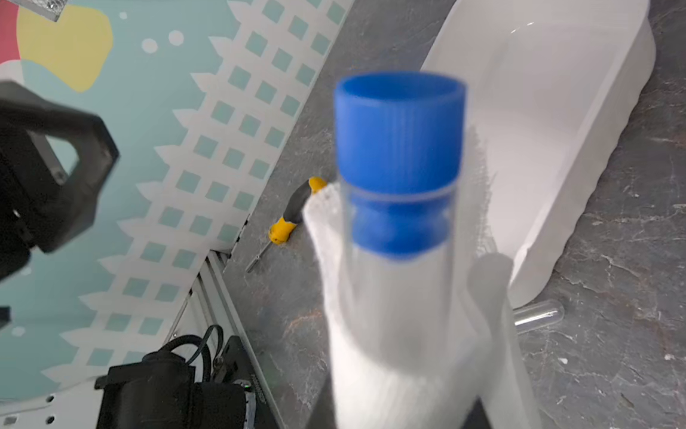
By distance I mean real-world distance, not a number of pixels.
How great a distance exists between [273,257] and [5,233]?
40.9 cm

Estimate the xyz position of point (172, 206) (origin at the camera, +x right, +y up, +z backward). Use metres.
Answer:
(-0.276, 0.018, -0.702)

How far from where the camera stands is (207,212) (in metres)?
0.735

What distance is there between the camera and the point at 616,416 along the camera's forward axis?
0.758 ft

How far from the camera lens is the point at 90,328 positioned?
0.720m

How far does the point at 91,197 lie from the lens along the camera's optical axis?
18.3 centimetres

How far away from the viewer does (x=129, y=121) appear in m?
0.626

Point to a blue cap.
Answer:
[398, 137]

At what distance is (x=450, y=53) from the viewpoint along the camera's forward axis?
33.7cm

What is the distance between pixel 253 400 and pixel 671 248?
0.436 metres

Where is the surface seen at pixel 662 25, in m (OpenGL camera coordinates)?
(0.230, 0.125, -0.248)

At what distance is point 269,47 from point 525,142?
501 mm

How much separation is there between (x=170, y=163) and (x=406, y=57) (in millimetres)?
418

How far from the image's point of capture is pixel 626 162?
250 millimetres

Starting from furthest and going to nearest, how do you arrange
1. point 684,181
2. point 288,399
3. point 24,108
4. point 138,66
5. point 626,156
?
1. point 138,66
2. point 288,399
3. point 626,156
4. point 684,181
5. point 24,108

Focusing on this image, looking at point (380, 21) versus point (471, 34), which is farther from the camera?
point (380, 21)

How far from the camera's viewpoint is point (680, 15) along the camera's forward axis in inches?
9.44

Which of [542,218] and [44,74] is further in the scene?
[44,74]
